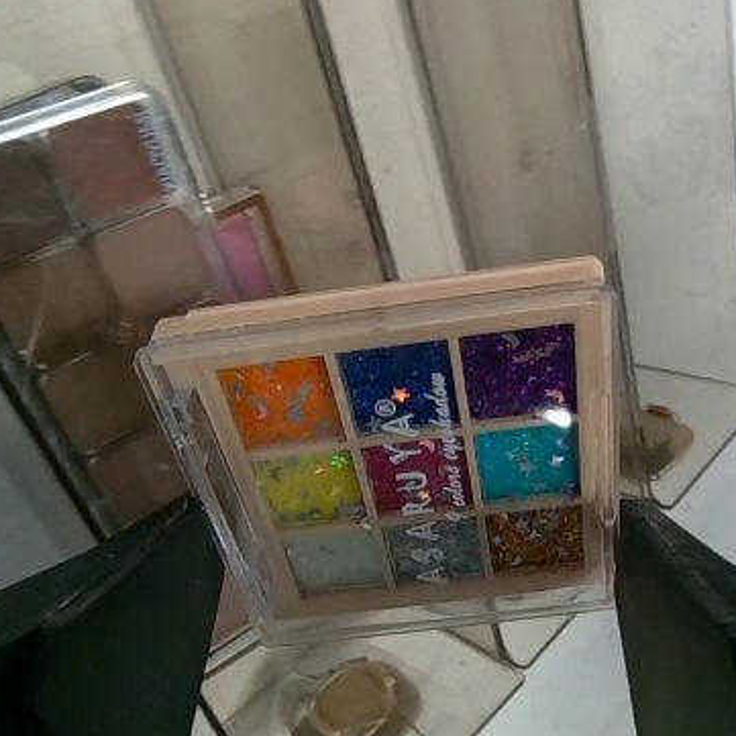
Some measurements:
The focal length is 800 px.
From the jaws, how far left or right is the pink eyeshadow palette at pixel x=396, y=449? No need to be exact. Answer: left 3 mm
